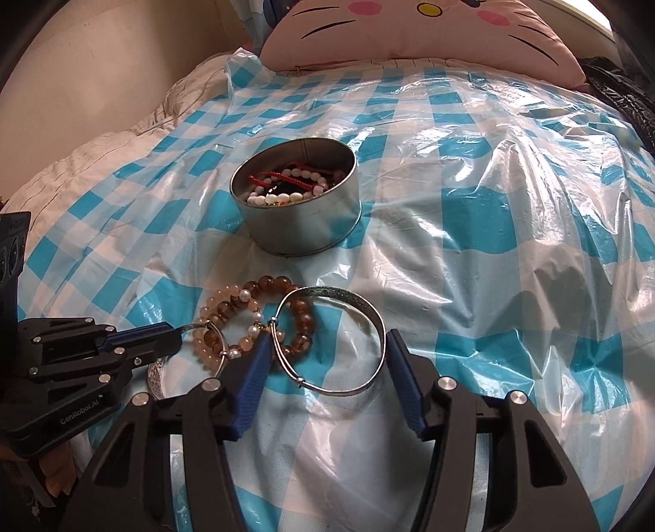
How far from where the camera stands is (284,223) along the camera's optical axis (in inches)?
6.33

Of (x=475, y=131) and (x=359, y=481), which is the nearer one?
(x=359, y=481)

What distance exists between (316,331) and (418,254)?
8.0 cm

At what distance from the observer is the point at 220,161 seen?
0.969 feet

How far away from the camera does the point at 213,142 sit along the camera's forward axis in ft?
1.190

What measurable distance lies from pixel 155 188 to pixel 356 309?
13.45 inches

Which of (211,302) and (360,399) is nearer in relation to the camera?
(360,399)

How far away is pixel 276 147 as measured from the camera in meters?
0.203

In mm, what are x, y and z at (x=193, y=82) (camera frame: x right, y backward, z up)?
(-428, -533, 605)

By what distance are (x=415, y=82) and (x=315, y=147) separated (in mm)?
431

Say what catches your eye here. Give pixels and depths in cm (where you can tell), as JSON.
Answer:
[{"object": "wide engraved silver bangle", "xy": [352, 298]}, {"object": "blue-and-white checked plastic sheet", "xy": [491, 245], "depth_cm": 13.9}, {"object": "pink cat-face pillow", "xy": [418, 37]}, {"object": "round metal tin", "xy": [301, 229], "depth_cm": 16.6}, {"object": "thin silver bangle", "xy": [222, 341]}, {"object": "white quilt", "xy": [82, 163]}]

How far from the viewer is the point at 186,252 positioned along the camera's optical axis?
8.00 inches

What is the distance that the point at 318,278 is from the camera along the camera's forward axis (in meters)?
0.163

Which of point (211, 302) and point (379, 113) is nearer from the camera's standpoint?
point (211, 302)

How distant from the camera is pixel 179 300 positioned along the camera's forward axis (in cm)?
17.3

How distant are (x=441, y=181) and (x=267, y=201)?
14.0cm

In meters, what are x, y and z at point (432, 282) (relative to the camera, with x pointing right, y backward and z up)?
(0.062, -0.142, -0.005)

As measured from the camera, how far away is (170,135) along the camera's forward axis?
403 millimetres
